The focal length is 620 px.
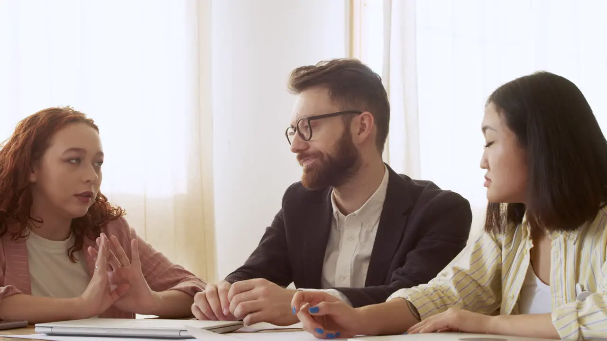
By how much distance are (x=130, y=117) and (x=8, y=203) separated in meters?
1.42

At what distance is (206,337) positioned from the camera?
3.39 feet

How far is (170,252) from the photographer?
3.10m

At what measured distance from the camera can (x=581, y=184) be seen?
3.79ft

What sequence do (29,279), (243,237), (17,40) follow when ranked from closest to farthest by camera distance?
(29,279) → (17,40) → (243,237)

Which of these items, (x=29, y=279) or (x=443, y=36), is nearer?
(x=29, y=279)

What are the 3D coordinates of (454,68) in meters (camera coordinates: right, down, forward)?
(0.77, -0.52, 3.19)

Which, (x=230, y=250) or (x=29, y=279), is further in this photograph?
(x=230, y=250)

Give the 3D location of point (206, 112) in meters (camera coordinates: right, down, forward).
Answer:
(-0.49, -0.29, 3.18)

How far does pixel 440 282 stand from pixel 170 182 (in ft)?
6.61

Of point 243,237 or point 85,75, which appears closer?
point 85,75

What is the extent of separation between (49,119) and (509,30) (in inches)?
89.6

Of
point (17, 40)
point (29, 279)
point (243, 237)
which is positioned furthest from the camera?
point (243, 237)

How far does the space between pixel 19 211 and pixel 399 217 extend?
3.34 feet

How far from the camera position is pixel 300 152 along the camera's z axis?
6.31 ft

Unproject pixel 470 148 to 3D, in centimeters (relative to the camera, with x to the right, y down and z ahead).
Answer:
(85, -11, 317)

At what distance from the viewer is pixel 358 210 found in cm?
182

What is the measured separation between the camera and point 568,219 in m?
1.16

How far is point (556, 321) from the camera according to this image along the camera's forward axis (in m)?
1.00

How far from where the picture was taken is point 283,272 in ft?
6.21

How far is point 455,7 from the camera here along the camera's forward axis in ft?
10.5

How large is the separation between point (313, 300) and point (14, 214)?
37.1 inches

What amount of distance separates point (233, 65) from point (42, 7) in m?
1.01
